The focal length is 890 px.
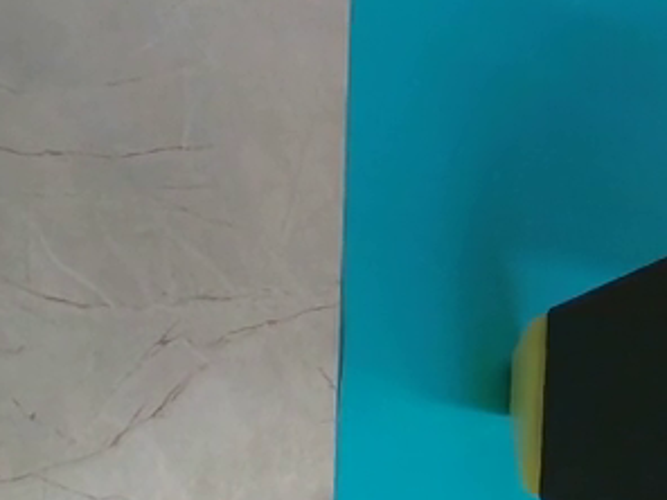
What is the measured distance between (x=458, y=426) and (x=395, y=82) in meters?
0.074

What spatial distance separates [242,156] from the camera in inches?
6.26

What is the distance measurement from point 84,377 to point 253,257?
38mm

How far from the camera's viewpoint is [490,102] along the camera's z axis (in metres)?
0.202

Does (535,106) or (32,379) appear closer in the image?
(32,379)

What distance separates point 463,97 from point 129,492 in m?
0.109

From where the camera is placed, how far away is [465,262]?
0.641ft

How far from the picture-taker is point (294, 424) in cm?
16.5

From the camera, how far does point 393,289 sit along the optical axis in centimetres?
18.2

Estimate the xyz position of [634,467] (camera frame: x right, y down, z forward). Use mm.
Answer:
(51, 37, 153)

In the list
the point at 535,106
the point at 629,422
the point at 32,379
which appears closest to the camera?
the point at 32,379

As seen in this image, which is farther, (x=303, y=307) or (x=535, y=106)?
(x=535, y=106)

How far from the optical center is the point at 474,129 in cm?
19.8

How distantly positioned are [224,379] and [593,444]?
0.067 m

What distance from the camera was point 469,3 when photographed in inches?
7.78

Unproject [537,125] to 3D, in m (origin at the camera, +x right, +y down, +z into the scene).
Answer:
(0.046, -0.028, 0.212)

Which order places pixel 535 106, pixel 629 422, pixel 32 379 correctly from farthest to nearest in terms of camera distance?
pixel 535 106, pixel 629 422, pixel 32 379

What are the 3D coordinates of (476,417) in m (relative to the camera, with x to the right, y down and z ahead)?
(0.031, 0.037, 0.197)

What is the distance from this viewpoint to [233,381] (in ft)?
0.514

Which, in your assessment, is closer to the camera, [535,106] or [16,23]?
[16,23]

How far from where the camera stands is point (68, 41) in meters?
0.138

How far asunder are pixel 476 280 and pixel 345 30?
0.061 meters

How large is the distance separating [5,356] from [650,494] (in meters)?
0.108
